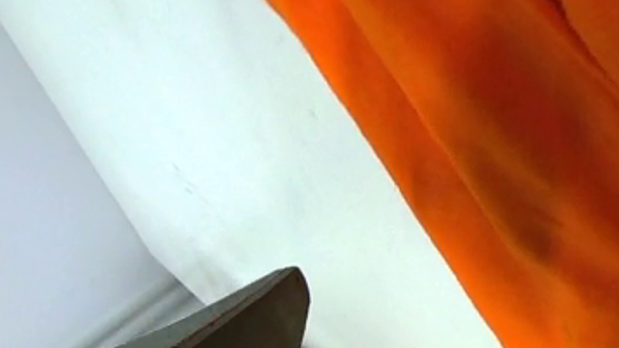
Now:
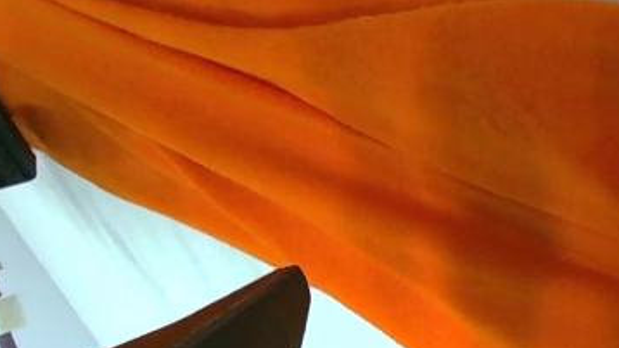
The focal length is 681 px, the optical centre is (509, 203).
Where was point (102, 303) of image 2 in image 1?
[47, 34]
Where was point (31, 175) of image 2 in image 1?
out of view
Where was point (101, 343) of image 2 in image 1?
[51, 101]
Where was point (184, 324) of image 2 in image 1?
on the gripper
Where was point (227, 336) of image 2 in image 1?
on the gripper
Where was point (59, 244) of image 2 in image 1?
out of view
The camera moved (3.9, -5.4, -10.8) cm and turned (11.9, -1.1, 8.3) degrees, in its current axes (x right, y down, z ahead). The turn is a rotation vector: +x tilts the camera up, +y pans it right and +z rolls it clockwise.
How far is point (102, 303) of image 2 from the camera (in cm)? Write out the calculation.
In image 1: (47, 34)
Lens distortion: too large to triangulate
Estimated depth ≈ 54.9 cm
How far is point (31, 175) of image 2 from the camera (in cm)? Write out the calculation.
In image 1: out of view, so can't triangulate
Estimated depth ≈ 34.8 cm
